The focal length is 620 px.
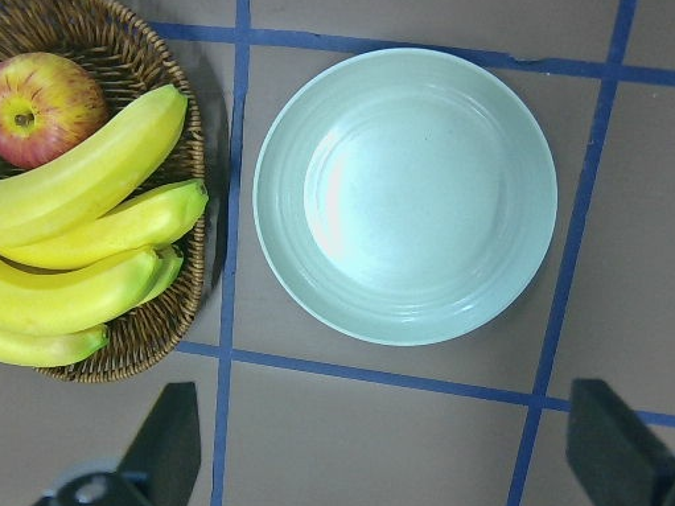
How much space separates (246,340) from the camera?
47.4 centimetres

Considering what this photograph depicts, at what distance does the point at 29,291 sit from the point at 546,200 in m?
0.33

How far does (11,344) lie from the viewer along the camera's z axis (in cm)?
42.0

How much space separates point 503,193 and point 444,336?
104 millimetres

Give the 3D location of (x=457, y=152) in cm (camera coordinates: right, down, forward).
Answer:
(7.9, -6.6, 40.3)

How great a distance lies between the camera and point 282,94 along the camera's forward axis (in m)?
0.41

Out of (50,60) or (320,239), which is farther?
(320,239)

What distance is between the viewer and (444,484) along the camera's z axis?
0.49 meters

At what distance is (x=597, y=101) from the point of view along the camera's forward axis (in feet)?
1.28

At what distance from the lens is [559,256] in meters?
0.42

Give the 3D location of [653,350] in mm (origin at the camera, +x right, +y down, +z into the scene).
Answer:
(221, 69, 434)

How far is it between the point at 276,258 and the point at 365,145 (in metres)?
0.10

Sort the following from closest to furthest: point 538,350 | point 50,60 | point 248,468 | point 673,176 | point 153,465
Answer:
1. point 153,465
2. point 50,60
3. point 673,176
4. point 538,350
5. point 248,468

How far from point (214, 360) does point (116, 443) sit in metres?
0.12

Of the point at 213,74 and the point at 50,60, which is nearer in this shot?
the point at 50,60

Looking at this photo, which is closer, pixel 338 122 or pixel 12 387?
pixel 338 122

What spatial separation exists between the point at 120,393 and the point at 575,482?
0.36 metres

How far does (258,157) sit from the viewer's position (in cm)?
43.0

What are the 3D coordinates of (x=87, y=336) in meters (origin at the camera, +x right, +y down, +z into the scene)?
(-0.173, 0.057, 0.428)

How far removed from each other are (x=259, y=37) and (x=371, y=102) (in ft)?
0.28

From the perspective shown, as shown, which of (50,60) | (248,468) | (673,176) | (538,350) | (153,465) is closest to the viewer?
(153,465)

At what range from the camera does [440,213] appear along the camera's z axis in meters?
0.42

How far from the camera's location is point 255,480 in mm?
511
